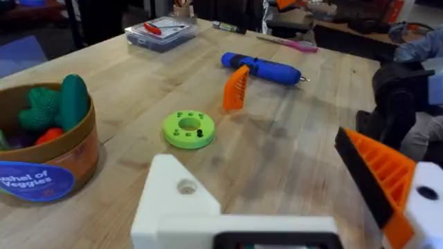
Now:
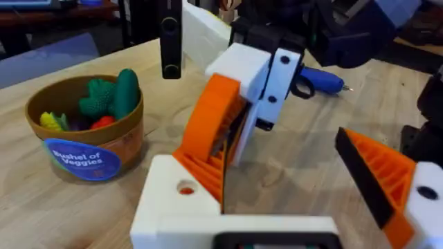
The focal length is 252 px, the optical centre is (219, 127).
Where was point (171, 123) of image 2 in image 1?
[130, 128]
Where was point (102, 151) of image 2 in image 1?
[49, 168]
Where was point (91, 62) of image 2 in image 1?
[34, 69]
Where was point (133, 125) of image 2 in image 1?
[84, 135]
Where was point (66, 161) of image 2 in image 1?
[7, 184]
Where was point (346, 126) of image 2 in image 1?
[306, 116]
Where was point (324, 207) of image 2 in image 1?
[291, 199]
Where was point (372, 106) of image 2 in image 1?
[328, 95]
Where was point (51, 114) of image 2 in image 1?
out of view
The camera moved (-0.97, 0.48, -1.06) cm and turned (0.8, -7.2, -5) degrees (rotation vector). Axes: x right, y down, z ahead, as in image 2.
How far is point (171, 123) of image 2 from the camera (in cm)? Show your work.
Match in image 1: (130, 128)
Lens distortion: small
Without the rotation = (130, 128) rotated by (-0.8, 7.2, 5) degrees = (164, 125)
Shift in x = 164 - 171 = -7 px, too small to triangulate
Depth ≈ 46.6 cm
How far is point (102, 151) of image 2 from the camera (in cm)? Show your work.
Match in image 1: (49, 168)
Lens distortion: small
Without the rotation = (49, 168) rotated by (-0.8, 7.2, 5) degrees = (89, 156)
Shift in x = 89 - 102 = -13 px
Pixels from centre = 89 - 219 = -130 px
Depth = (focal length × move right - pixels from centre × move ahead) / shift = (252 × (-0.97) - (-130) × (-1.06)) / (-13) = (-244.44 - 137.8) / (-13) = -382.24 / (-13) = 29.4 cm
